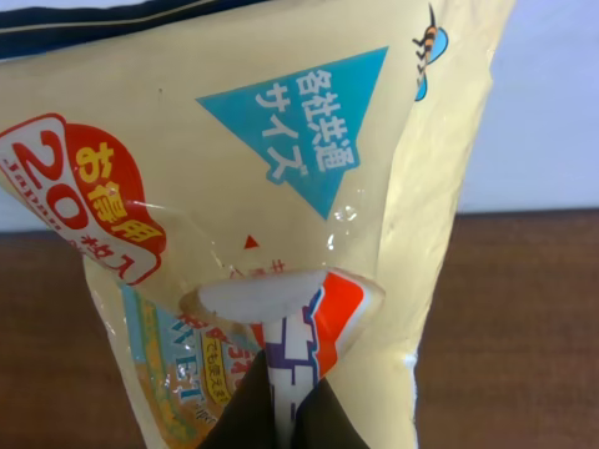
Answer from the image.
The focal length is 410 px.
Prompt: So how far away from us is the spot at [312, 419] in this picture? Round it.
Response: 0.06 m

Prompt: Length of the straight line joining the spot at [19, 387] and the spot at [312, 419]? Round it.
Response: 0.30 m

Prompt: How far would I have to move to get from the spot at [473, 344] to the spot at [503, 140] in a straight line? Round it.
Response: 0.11 m

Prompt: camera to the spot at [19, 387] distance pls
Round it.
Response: 0.27 m

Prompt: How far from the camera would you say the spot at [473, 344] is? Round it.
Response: 0.23 m

